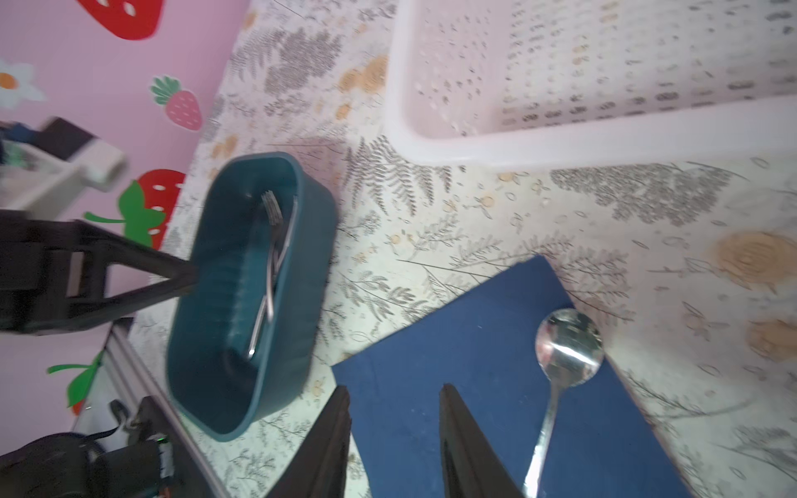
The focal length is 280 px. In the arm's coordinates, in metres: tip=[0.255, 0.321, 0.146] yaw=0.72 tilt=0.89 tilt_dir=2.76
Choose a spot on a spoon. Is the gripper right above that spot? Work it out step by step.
Spoon: at (565, 349)
Where the gripper would land: (479, 365)
Gap right in the image ≈ 0.055 m
Gap up in the image ≈ 0.011 m
Image right, in the arm's axes = (cos(yaw), sin(yaw)) = (cos(0.72), sin(0.72)) = (0.752, 0.659)
Image up, in the arm's axes = (-sin(yaw), cos(yaw)) = (-0.659, 0.752)
Move = gap right · image right + gap up · image up = 0.055 · (0.752, 0.659) + 0.011 · (-0.659, 0.752) = (0.034, 0.045) m
Goal = tip + move = (0.255, 0.321) + (0.034, 0.045) = (0.289, 0.366) m
Length of the move = √(0.034² + 0.045²) = 0.056 m
Lined up (within 0.02 m)? 0.056 ≥ 0.02, so no
